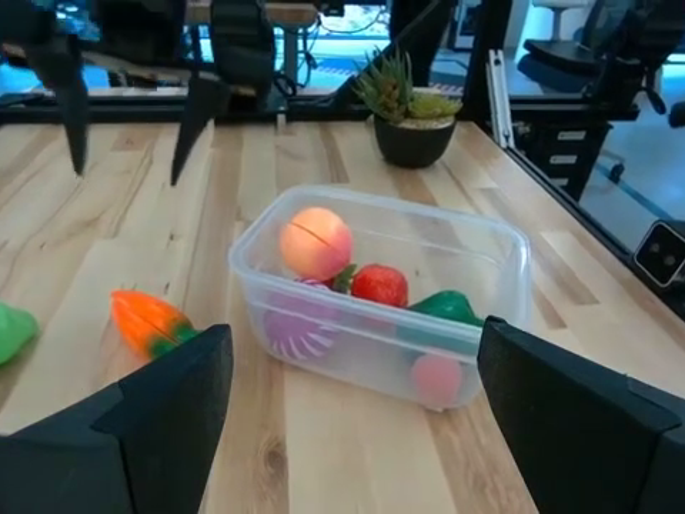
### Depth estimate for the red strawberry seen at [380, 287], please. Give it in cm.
33 centimeters.

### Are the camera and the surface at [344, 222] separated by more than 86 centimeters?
No.

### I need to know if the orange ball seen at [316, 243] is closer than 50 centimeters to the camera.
Yes.

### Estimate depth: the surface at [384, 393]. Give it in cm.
30 centimeters.

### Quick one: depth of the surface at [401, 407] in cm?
30 centimeters.

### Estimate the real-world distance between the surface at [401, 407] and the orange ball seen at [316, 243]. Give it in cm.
12 centimeters.

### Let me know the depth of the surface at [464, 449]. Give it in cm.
27 centimeters.

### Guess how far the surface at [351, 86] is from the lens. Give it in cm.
72 centimeters.

